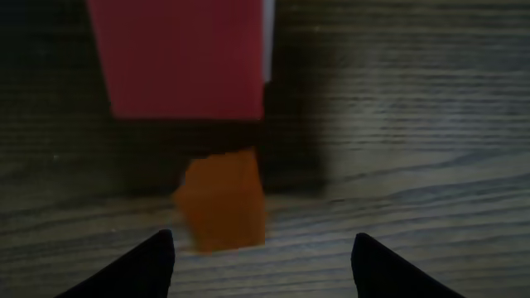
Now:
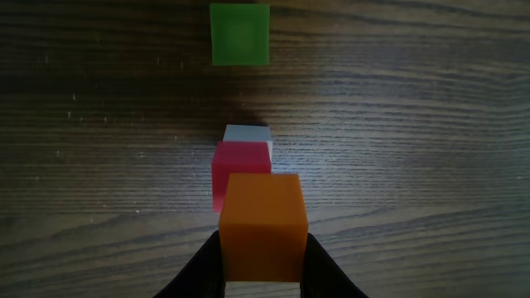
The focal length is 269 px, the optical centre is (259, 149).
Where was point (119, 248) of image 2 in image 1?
[41, 218]
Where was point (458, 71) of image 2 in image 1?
out of view
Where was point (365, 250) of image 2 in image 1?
[434, 225]
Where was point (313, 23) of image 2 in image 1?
out of view
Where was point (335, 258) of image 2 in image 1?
[384, 237]
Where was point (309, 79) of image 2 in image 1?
out of view
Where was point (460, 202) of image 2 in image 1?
out of view
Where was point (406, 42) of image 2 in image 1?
out of view
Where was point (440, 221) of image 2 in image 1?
out of view
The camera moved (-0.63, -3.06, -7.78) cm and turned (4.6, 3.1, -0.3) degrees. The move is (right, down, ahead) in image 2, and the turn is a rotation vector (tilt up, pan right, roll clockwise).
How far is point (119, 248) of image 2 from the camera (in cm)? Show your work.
In image 1: (41, 218)
Lens distortion: small
Corrected for the turn = (41, 218) rotated by (-4.6, -3.1, 0.3) degrees = (9, 244)
Shift in x = 9 - 119 = -110 px
Pixels from centre = 9 - 259 = -250 px
Depth = (focal length × move right - pixels from centre × move ahead) / shift = (269 × (-0.63) - (-250) × (-7.78)) / (-110) = (-169.47 - 1945) / (-110) = -2114.47 / (-110) = 19.2 cm
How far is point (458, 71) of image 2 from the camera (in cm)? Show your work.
In image 1: out of view, so can't triangulate
Depth by eye ≈ 15.6 cm
